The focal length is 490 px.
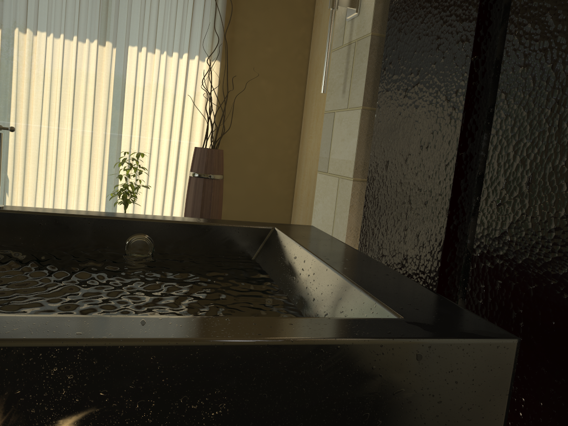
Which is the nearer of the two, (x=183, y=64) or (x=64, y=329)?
(x=64, y=329)

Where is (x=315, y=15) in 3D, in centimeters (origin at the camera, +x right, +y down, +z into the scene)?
(24, -149, 384)

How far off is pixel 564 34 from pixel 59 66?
3226mm

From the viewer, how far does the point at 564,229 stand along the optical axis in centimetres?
108

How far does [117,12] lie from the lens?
3447 mm

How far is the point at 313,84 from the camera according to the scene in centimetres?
378

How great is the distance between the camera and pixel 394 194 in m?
1.82

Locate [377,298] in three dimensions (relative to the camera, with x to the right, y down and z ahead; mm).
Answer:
(183, 182, 963)

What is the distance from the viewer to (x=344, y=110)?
2.30 meters

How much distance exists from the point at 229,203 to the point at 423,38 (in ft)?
8.02

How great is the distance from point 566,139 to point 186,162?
298 cm

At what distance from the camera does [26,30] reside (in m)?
3.33

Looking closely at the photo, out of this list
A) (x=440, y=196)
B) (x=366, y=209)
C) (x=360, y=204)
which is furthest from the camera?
(x=360, y=204)

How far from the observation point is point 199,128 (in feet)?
12.2

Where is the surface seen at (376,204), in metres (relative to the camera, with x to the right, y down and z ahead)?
(0.37, 0.00, 1.95)

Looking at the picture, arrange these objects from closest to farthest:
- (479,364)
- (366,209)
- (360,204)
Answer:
(479,364) → (366,209) → (360,204)

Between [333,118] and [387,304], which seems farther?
[333,118]

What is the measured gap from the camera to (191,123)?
12.1ft

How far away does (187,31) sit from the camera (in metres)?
3.61

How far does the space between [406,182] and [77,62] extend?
2675 mm

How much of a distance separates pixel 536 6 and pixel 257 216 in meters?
2.94

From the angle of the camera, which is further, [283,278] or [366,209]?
[366,209]

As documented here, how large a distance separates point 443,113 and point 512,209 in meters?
0.44
